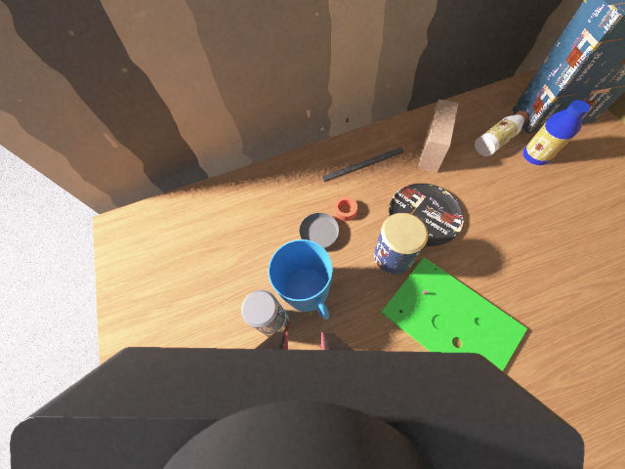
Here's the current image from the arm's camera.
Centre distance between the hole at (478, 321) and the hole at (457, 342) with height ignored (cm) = 5.4
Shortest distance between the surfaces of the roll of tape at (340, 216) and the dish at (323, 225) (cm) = 1.3
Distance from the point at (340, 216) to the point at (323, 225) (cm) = 3.8
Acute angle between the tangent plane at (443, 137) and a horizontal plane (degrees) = 0
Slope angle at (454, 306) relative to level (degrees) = 0
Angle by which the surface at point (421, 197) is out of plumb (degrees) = 90
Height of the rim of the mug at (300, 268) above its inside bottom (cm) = 11.4
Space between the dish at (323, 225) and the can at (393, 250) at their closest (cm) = 7.5
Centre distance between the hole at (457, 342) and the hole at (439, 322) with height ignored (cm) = 4.1
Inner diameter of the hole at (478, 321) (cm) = 1.5
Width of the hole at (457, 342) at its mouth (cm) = 1.8
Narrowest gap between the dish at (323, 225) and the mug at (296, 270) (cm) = 3.5
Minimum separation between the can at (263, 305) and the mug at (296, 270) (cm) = 0.7
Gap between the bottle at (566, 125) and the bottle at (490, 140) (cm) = 3.0
